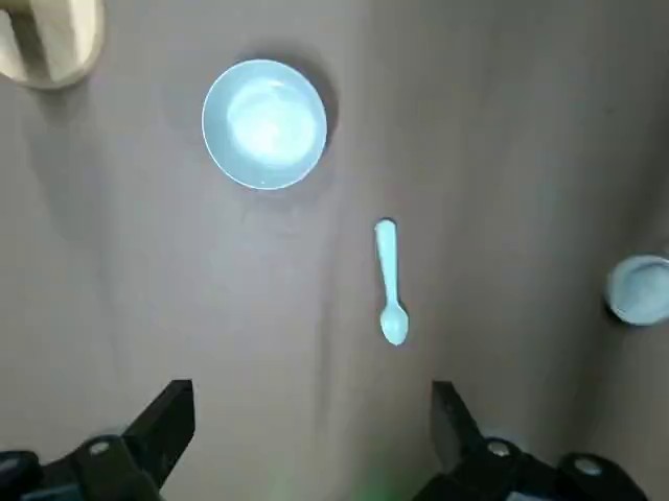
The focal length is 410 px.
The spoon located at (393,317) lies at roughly 50.2 centimeters from the camera.
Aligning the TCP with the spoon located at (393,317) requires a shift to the right.
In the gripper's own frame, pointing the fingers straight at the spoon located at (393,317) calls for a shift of 7.3 centimeters to the right and 6.9 centimeters down.
